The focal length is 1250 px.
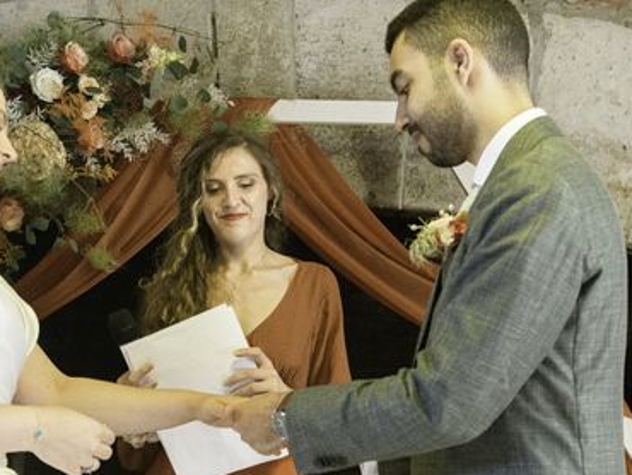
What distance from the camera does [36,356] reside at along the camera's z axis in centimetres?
271

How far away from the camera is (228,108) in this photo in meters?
3.73

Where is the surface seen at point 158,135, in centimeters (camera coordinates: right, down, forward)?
(-45, -29, 357)

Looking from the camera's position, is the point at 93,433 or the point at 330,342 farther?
the point at 330,342

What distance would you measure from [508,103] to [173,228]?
1416 millimetres

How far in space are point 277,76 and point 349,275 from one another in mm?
696

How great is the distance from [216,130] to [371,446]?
1489mm

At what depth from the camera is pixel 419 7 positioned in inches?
101

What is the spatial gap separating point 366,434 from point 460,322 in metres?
0.27

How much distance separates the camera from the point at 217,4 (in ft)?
12.9

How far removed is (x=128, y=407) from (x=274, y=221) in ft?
3.67

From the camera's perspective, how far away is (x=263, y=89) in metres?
3.95

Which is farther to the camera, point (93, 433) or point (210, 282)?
point (210, 282)

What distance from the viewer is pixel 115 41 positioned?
3.55 meters

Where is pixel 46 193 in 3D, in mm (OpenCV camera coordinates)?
(-745, -122, 3419)

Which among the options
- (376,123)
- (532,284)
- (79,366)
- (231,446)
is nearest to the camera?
(532,284)

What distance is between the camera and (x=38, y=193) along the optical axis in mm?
3422

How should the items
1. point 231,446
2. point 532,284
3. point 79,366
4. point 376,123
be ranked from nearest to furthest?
1. point 532,284
2. point 231,446
3. point 376,123
4. point 79,366

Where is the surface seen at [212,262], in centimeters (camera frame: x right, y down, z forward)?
(-29, 7, 354)

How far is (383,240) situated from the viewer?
3.74 m

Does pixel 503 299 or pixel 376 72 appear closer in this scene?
pixel 503 299

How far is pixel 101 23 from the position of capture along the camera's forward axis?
3733mm

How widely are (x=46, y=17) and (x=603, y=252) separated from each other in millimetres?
2062
